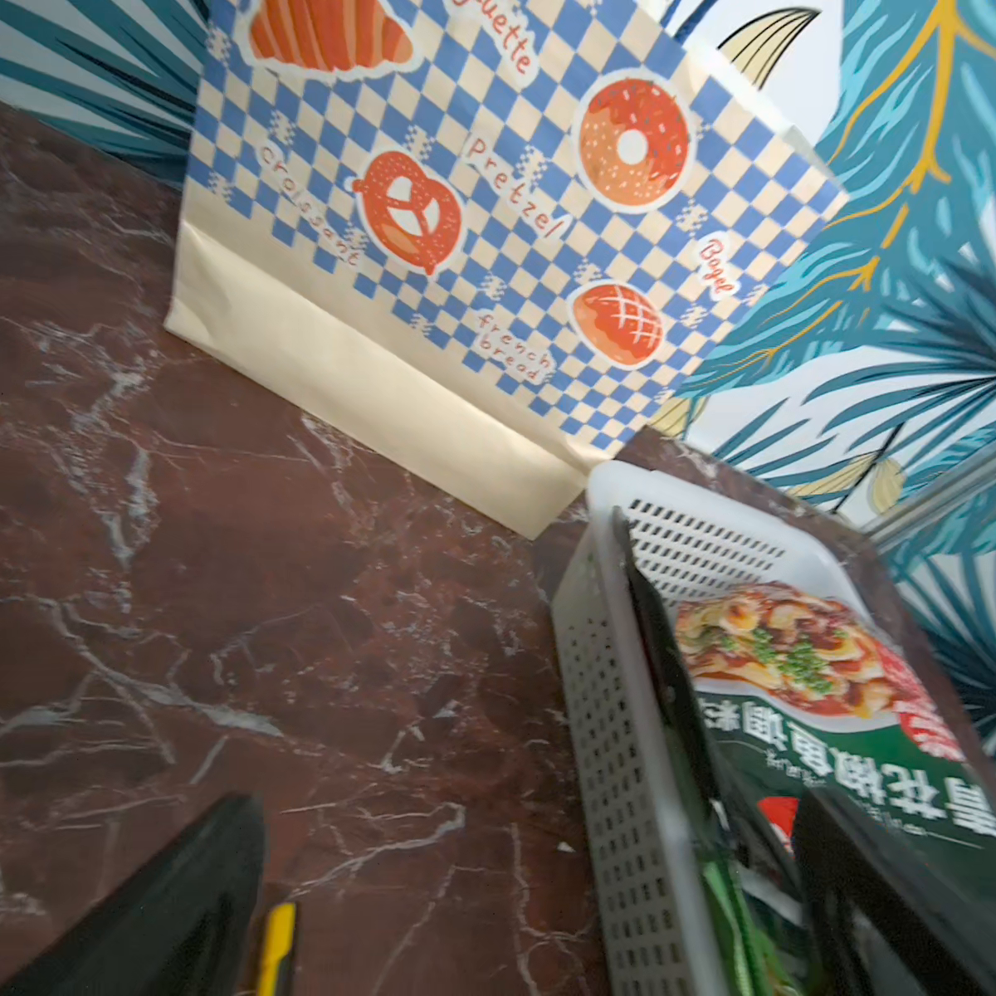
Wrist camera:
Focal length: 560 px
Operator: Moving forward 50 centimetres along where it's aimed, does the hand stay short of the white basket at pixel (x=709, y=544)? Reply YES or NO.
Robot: NO
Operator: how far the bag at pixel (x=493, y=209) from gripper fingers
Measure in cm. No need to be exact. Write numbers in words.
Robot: Twenty-four centimetres
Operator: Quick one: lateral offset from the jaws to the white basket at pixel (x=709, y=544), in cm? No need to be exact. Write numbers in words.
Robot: Thirteen centimetres to the right
